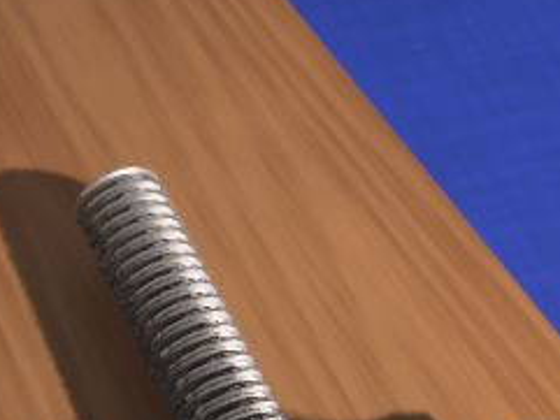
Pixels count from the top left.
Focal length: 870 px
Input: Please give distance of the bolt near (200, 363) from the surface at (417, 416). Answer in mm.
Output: 51
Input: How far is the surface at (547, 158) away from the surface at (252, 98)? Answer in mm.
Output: 78
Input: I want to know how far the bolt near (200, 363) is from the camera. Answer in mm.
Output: 158
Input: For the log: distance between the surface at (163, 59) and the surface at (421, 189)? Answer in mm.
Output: 77
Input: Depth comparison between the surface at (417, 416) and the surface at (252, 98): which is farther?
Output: surface at (252, 98)
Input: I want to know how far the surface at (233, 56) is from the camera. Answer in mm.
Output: 237
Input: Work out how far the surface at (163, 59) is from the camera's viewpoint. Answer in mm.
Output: 234
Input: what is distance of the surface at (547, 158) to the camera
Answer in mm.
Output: 227
